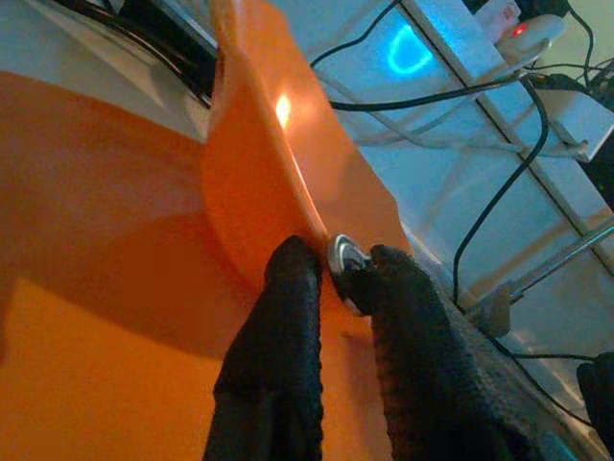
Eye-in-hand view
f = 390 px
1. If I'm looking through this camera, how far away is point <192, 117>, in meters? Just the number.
0.312
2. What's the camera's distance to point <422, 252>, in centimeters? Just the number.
52.0
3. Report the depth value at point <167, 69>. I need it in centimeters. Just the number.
33.0
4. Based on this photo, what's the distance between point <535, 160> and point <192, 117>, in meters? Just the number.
0.383
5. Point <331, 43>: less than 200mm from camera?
No
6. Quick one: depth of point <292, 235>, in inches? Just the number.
3.8
